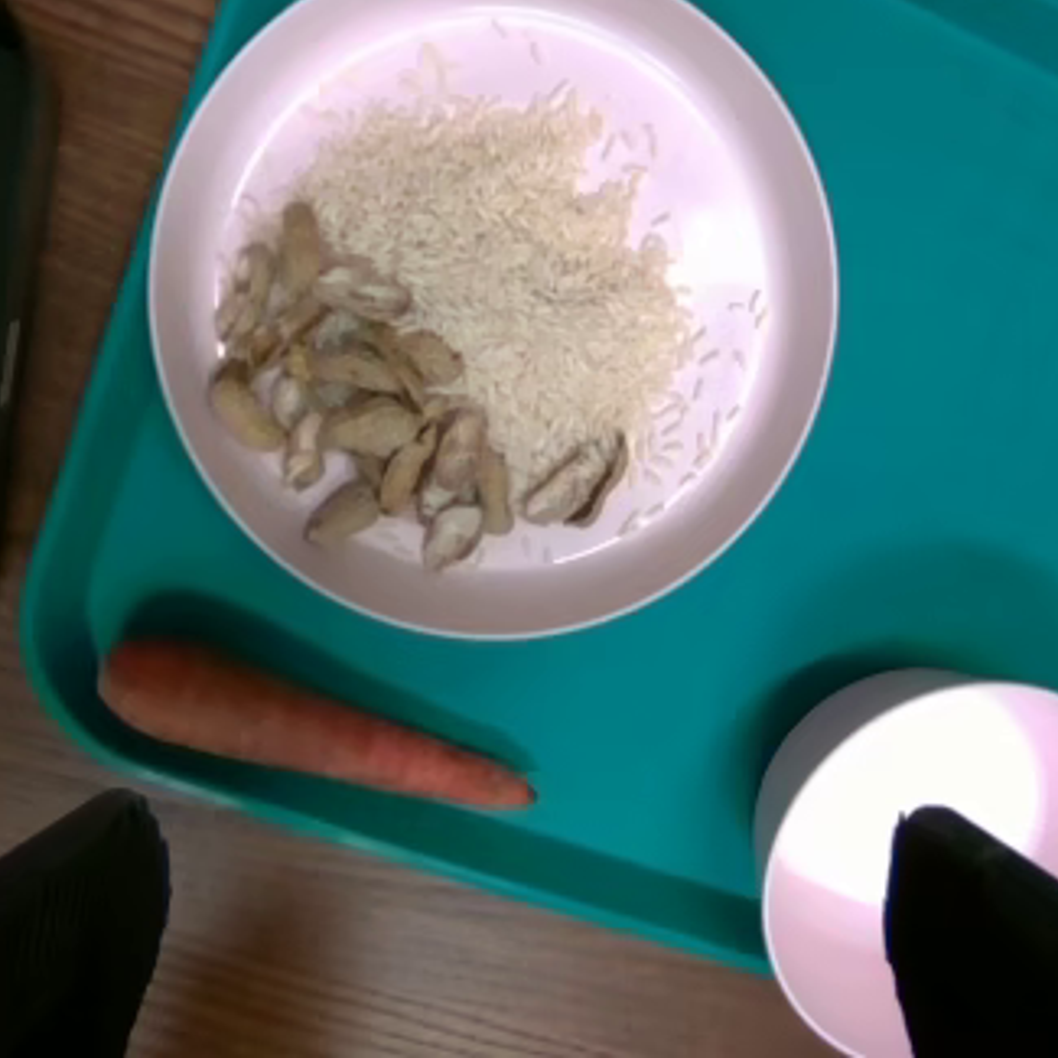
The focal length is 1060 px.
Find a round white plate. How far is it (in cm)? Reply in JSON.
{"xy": [502, 21], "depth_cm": 28.9}
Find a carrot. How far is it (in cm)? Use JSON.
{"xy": [190, 698], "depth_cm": 28.7}
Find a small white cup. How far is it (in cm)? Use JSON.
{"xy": [929, 737], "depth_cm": 33.3}
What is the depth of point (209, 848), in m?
0.321
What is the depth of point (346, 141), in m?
0.290
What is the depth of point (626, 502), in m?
0.312
